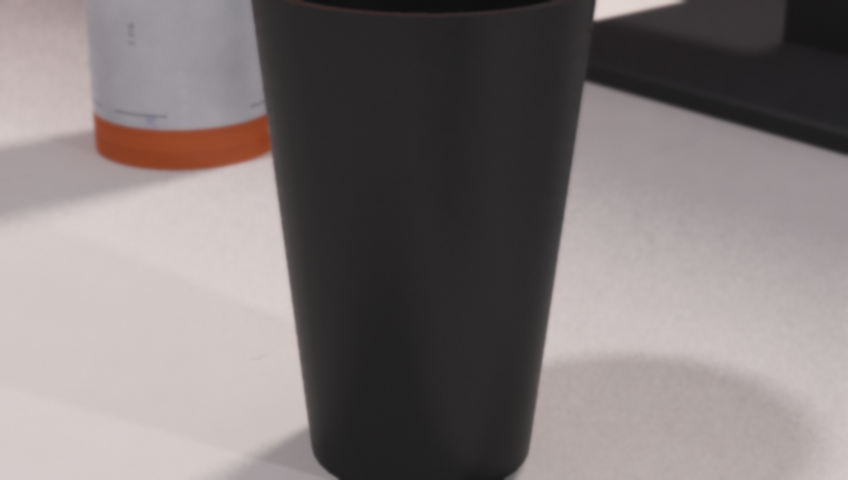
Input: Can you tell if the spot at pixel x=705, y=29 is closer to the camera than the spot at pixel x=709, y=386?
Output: no
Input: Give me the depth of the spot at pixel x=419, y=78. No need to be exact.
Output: 30cm
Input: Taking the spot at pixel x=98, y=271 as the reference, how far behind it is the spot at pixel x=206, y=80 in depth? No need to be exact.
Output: 8cm
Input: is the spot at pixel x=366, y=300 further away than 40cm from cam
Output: no
